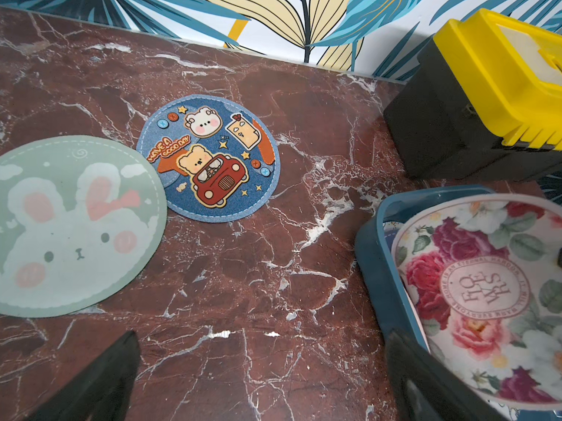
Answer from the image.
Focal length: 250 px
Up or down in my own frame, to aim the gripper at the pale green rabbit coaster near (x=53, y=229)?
You'd move down.
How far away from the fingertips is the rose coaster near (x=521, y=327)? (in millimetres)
Estimated at 255mm.
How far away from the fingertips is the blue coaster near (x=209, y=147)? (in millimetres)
Estimated at 268mm.
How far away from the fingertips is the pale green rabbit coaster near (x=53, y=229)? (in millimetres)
Estimated at 247mm.
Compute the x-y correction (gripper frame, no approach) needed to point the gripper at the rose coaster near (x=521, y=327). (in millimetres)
The gripper should go 221mm right and 100mm down.
